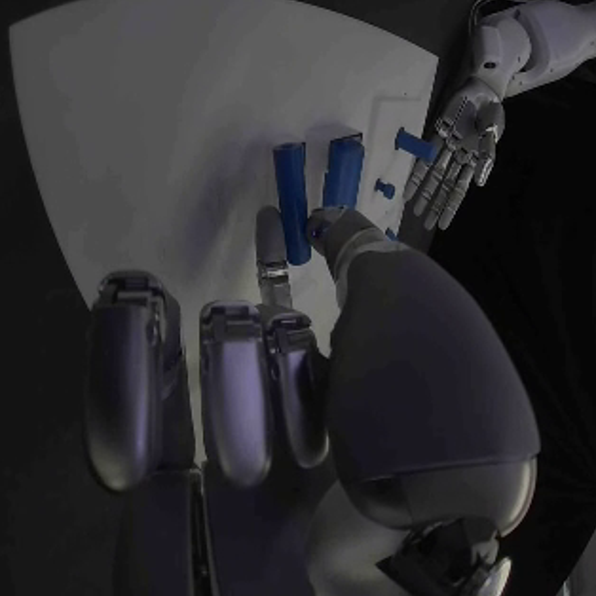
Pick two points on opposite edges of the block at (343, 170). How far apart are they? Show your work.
Physical size ≈ 2.3 cm
Edge pixels: (327, 168), (361, 173)
Apparent size = √((361 - 327)² + (173 - 168)²) = 34 px
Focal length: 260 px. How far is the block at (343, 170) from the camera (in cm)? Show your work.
Distance = focal length · physical size / apparent size = 260 · 2.3 / 34 = 17.6 cm
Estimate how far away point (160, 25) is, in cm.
6.6
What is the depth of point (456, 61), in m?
0.330
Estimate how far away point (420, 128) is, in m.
0.305
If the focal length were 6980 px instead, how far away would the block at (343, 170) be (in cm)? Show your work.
Distance = focal length · physical size / apparent size = 6980 · 2.3 / 34 = 472.2 cm
